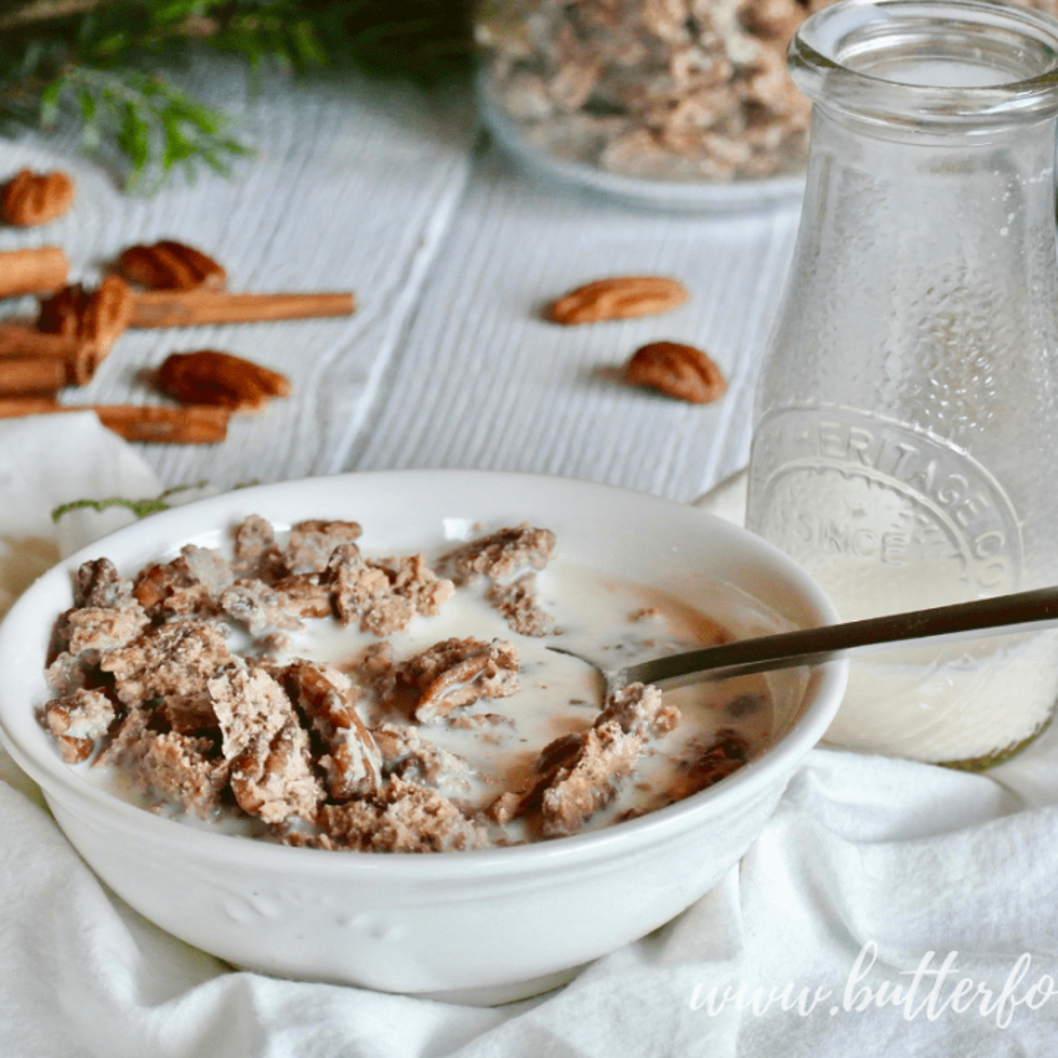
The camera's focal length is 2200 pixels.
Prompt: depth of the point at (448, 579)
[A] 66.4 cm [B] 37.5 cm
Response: [B]

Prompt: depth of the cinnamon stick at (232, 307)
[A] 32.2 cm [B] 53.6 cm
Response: [B]

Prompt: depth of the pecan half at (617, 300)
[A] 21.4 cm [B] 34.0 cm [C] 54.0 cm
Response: [C]

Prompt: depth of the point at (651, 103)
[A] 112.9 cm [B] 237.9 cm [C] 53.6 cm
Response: [C]

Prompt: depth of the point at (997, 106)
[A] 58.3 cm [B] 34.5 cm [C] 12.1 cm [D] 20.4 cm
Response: [B]

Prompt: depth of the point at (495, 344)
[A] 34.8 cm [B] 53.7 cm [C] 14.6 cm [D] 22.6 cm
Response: [B]

